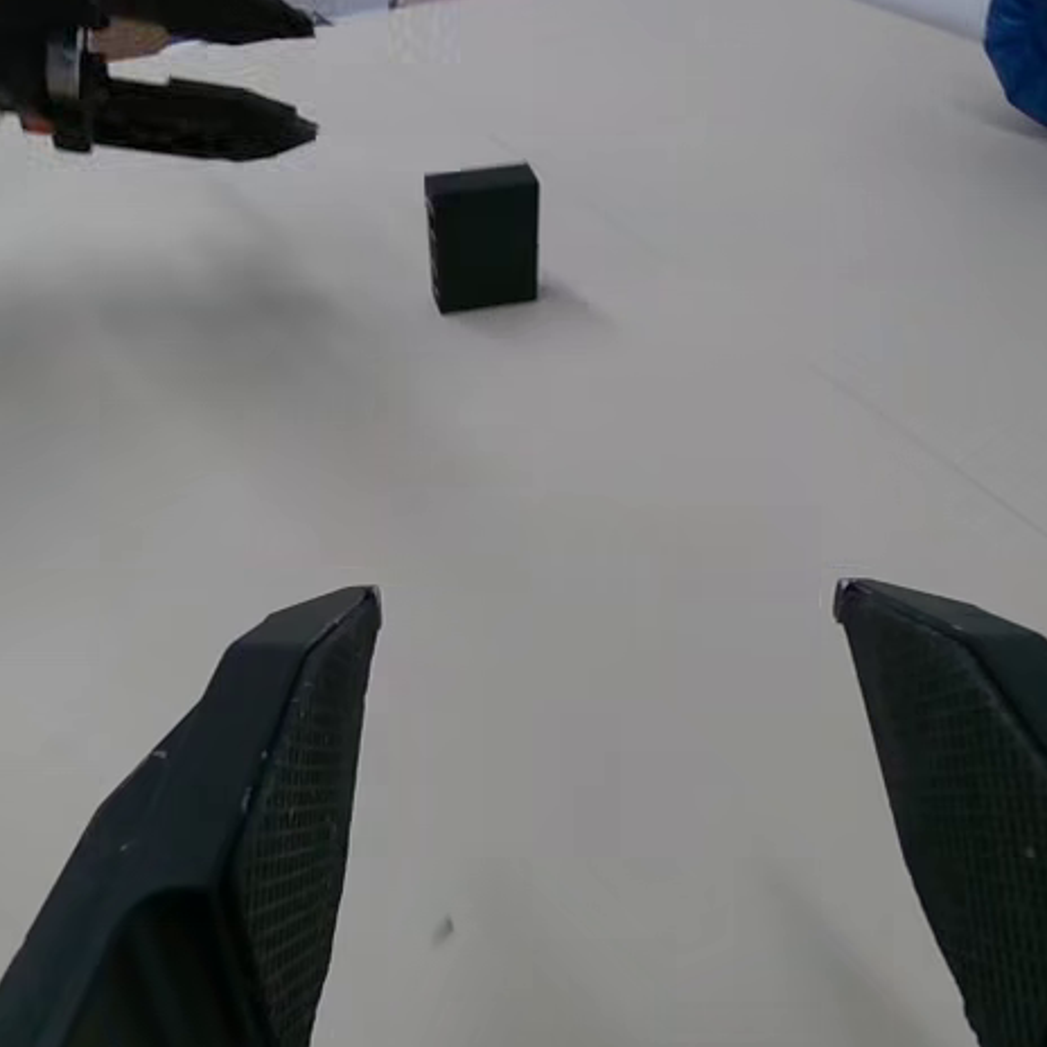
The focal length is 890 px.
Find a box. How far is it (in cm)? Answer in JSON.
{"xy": [481, 233], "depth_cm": 35.7}
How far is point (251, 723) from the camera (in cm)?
6.8
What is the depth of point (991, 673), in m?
0.072
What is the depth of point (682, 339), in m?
0.371
